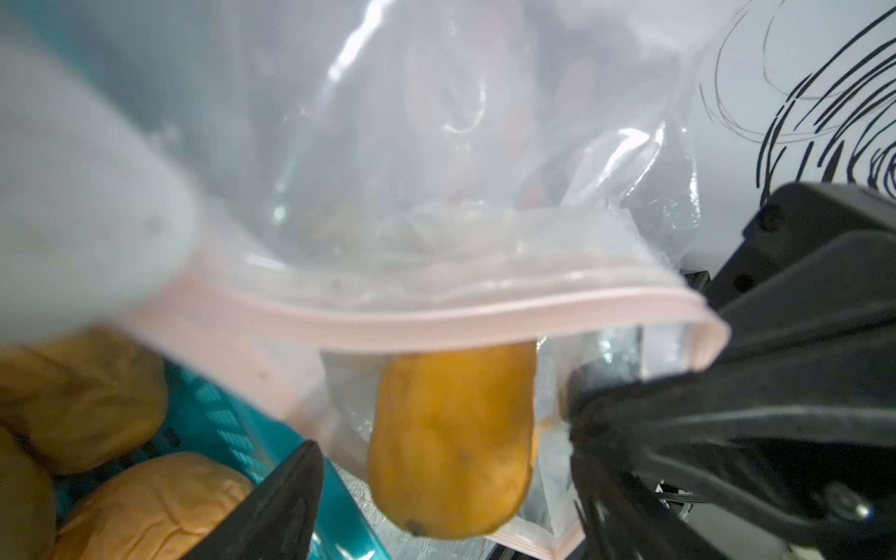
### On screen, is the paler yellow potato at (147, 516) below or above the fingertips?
The paler yellow potato at (147, 516) appears below the fingertips in the image.

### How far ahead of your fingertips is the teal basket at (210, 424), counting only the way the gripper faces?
52 millimeters from the fingertips.

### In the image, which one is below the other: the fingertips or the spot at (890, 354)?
The fingertips appear below the spot at (890, 354) in the image.

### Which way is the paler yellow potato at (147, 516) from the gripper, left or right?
Confirmed: left.

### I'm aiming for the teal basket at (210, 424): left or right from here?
Left, that's it.

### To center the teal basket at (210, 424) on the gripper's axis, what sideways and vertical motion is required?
The gripper should go 122 millimeters to the left and 47 millimeters down.

